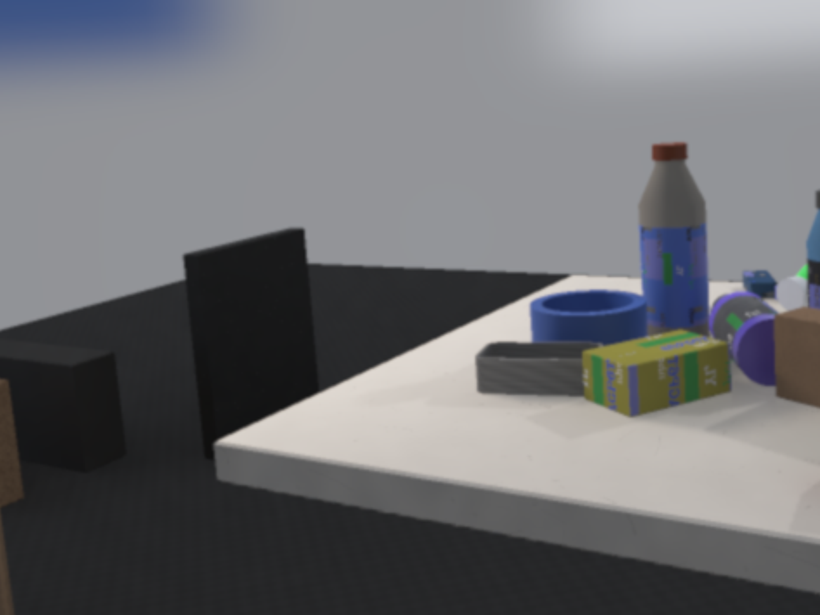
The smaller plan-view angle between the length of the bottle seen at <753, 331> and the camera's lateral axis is 86 deg.
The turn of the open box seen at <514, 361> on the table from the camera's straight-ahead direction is 69 deg.
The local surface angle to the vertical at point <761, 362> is 0 deg.
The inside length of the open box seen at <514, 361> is 3.5 inches.
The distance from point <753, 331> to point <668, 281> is 5.4 inches.
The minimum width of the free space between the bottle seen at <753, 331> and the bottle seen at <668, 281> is 0.2 inches.
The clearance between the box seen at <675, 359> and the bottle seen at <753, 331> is 0.4 inches.
